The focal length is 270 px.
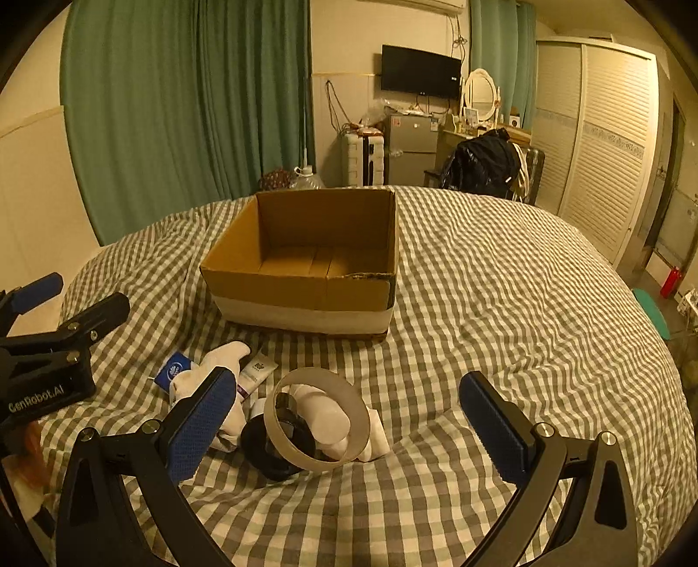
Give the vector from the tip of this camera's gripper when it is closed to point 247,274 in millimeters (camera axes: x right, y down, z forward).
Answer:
(-105, -60, 142)

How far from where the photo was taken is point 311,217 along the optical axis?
0.428 m

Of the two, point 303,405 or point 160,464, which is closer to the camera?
point 160,464

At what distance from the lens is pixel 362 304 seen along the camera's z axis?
28.6 cm

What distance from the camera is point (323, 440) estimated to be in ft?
0.686

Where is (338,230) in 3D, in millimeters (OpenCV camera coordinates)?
(-13, -110, 442)

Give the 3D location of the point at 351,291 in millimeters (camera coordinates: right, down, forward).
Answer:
(5, -6, 273)

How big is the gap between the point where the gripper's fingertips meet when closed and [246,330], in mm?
256

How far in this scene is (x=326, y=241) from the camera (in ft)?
1.500

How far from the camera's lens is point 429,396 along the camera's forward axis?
271 mm

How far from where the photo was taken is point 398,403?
27.1cm

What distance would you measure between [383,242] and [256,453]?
1.198 feet

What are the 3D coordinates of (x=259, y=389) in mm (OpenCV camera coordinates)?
(-97, 103, 278)

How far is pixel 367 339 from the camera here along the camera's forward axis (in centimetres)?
33.6

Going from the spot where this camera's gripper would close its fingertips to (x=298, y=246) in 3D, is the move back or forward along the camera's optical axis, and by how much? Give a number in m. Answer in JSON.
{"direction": "forward", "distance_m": 0.338}

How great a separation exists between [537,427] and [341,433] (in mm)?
180

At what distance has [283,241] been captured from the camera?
1.513 ft

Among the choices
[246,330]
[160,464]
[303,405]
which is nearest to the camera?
[160,464]

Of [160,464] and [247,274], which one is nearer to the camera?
[160,464]

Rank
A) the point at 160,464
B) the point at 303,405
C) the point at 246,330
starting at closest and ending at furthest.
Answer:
the point at 160,464 → the point at 303,405 → the point at 246,330

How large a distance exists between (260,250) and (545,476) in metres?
0.444

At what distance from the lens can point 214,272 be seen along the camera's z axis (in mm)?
276

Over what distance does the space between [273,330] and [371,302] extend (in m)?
0.139

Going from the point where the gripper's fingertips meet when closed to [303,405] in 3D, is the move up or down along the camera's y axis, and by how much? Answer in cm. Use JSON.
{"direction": "down", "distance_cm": 6.2}

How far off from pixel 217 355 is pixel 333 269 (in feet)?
0.723

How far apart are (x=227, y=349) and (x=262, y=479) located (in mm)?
152
